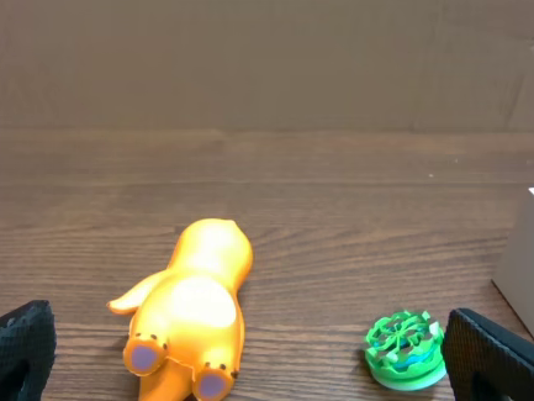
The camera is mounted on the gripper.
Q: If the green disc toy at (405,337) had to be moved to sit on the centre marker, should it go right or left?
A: left
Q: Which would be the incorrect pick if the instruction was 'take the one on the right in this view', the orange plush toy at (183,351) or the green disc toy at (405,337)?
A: the orange plush toy
